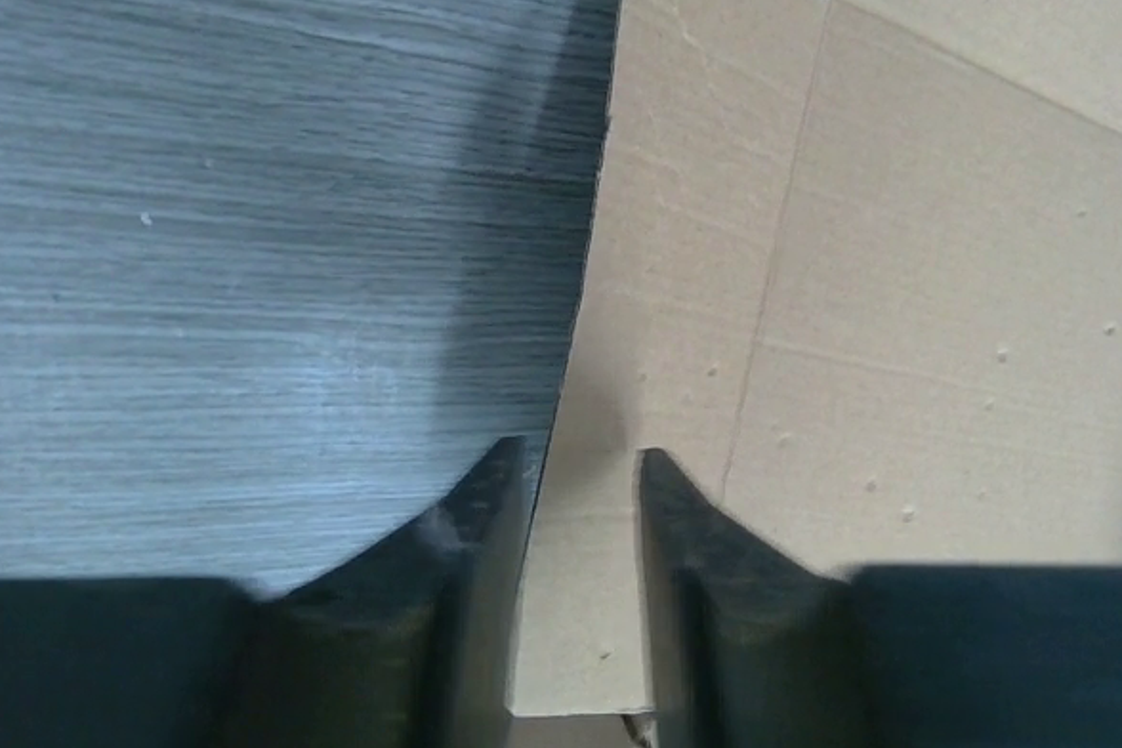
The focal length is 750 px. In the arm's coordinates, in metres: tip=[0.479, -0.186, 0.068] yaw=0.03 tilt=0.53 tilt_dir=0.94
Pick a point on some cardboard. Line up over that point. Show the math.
Cardboard: at (886, 283)
Spot straight below the gripper: (510, 342)
Offset right in the picture: about 0.110 m
Offset up in the picture: about 0.006 m
Picture right, in the arm's axes = (cos(yaw), sin(yaw)) = (cos(0.03), sin(0.03)) = (1.000, 0.030)
Picture up, in the arm's axes = (-sin(yaw), cos(yaw)) = (-0.030, 1.000)
Move = offset right * picture right + offset up * picture up = 0.110 * (1.000, 0.030) + 0.006 * (-0.030, 1.000) = (0.110, 0.009) m
Target = tip + move = (0.479, -0.186) + (0.110, 0.009) = (0.589, -0.177) m
Length of the move = sqrt(0.110^2 + 0.009^2) = 0.110 m
Already lined up (within 0.02 m)? 0.110 >= 0.02, so no
